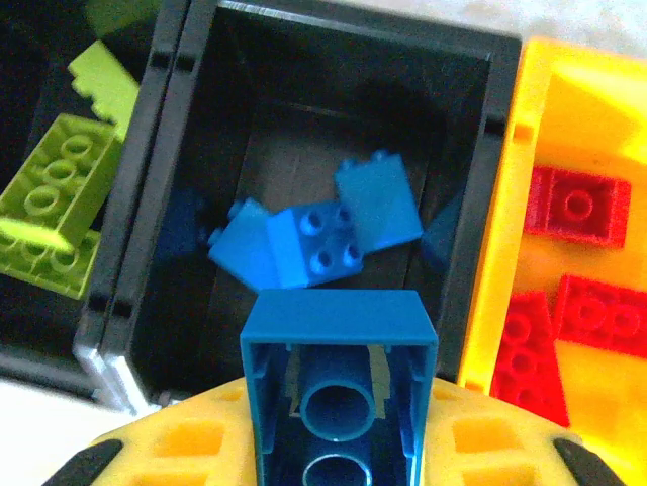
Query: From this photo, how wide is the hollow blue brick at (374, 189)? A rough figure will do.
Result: 1 in
